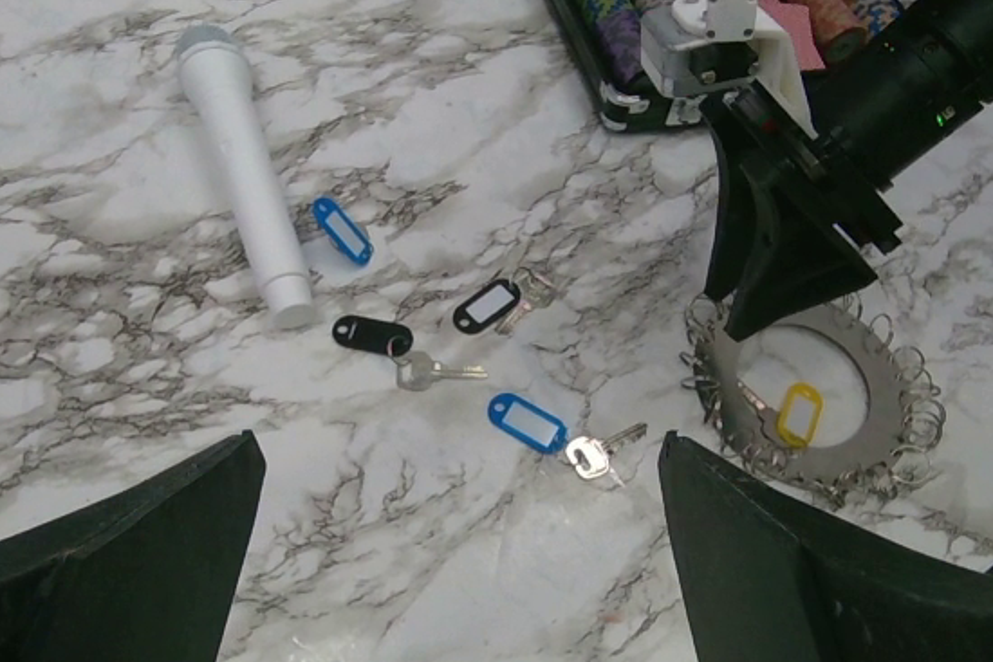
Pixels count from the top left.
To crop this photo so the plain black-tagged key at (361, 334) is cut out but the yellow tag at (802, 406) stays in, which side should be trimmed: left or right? left
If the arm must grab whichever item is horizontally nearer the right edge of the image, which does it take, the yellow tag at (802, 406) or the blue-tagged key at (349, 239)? the yellow tag
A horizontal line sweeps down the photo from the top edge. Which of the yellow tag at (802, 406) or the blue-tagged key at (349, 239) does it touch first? the blue-tagged key
